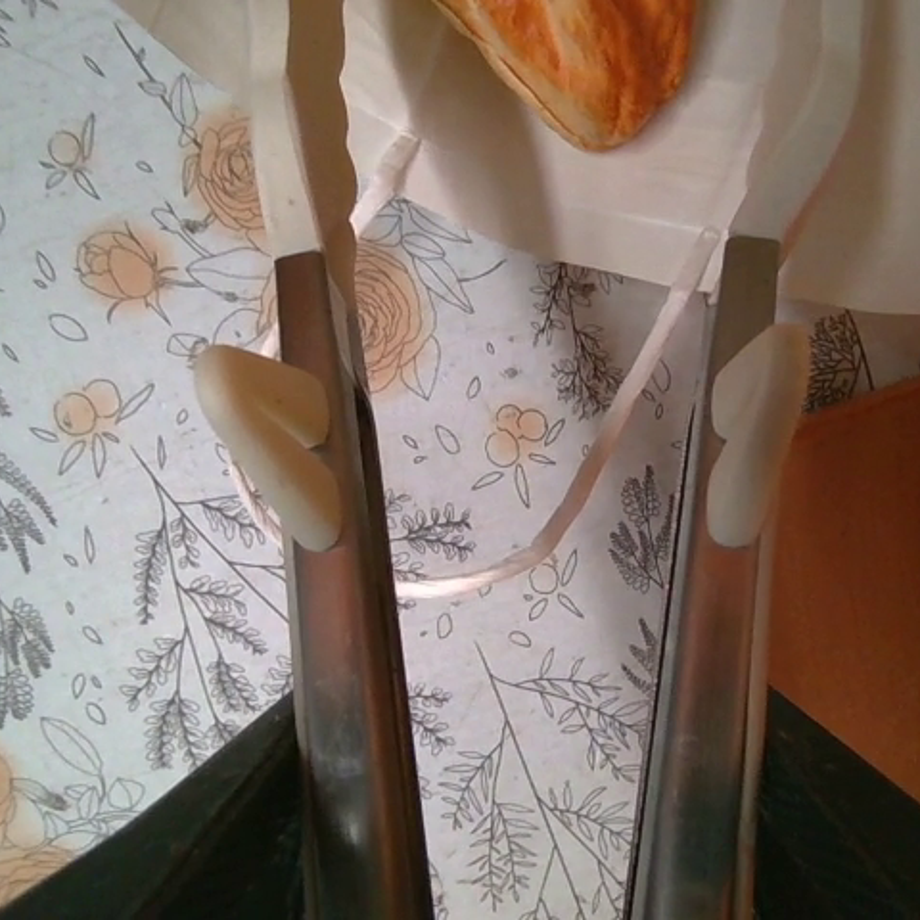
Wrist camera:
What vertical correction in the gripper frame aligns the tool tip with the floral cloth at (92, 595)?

down: 43 mm

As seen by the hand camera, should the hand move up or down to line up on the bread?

up

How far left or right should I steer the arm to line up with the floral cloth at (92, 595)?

left: 110 mm

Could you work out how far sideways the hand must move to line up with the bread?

right: 15 mm

